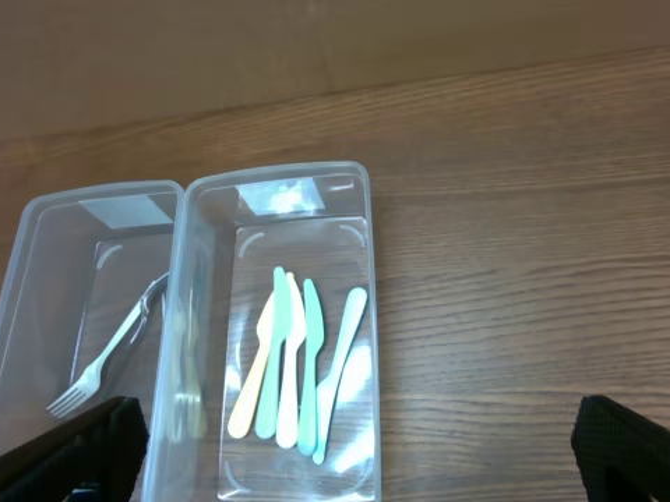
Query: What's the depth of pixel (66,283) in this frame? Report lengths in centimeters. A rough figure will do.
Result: 53 centimeters.
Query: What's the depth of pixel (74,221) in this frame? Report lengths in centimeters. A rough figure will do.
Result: 52 centimeters.
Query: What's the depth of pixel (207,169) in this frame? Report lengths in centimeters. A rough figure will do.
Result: 59 centimeters.
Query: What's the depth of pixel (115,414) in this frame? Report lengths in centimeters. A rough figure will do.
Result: 9 centimeters.
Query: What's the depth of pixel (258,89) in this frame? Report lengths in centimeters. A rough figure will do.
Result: 59 centimeters.
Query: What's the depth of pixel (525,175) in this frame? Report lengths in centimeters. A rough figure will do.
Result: 50 centimeters.
